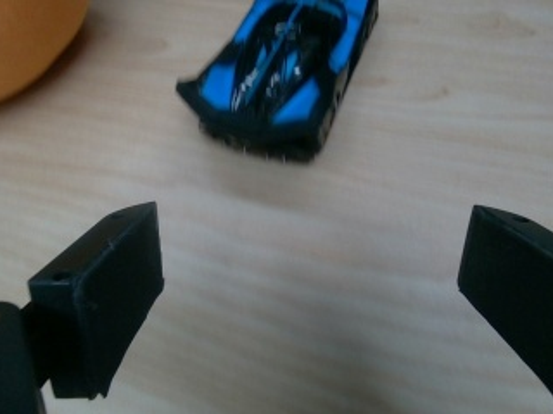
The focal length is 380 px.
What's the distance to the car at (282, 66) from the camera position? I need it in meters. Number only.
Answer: 0.174
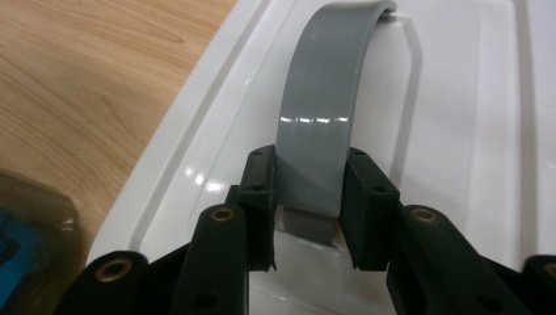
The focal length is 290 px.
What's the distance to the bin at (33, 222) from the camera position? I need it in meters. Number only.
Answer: 0.139
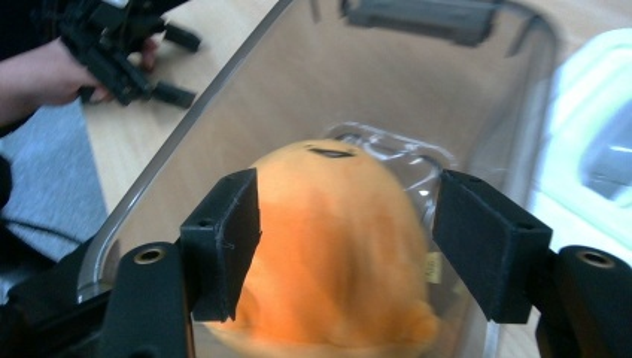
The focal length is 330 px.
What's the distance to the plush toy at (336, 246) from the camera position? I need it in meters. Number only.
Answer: 0.142
